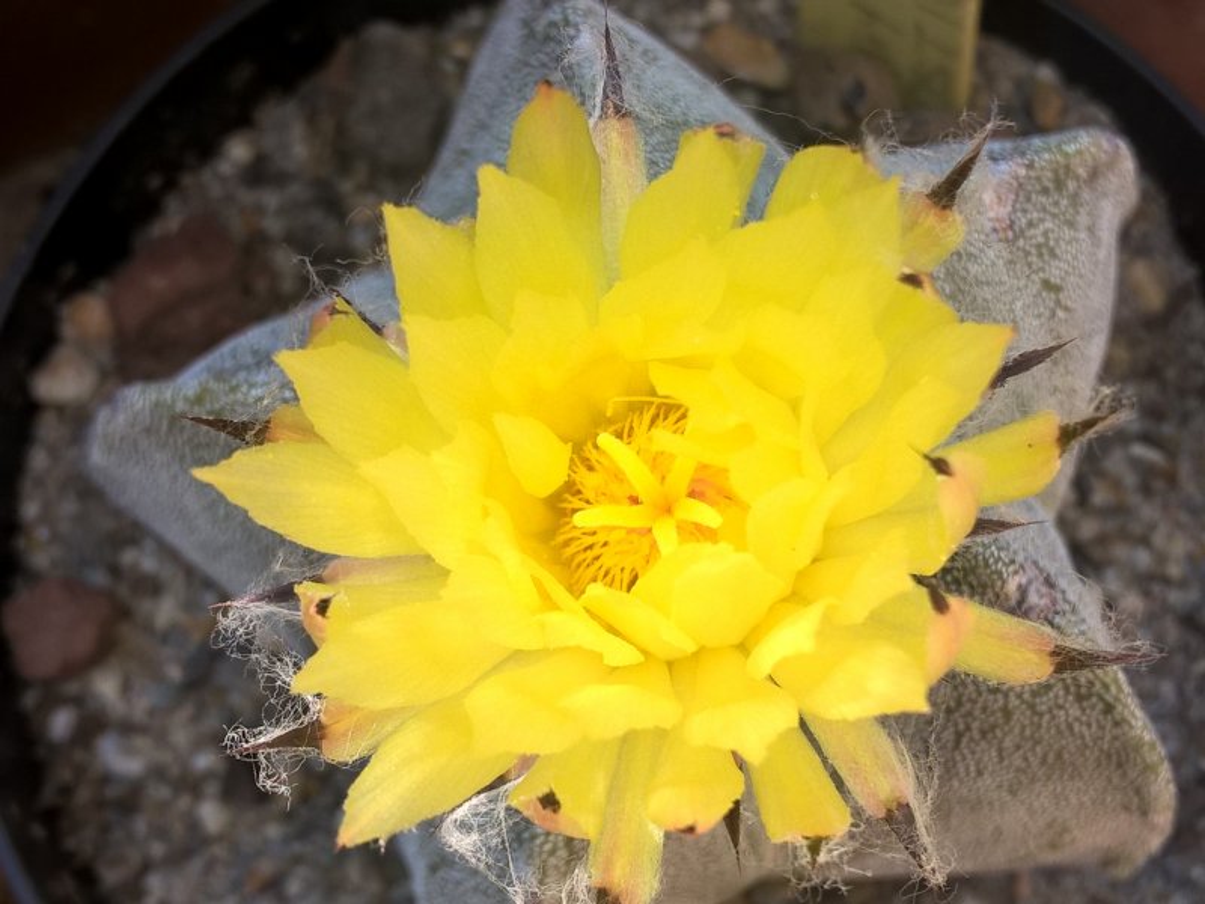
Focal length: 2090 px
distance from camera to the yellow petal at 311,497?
13.9 cm
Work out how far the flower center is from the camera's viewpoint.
14.6 cm
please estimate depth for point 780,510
13.0 cm
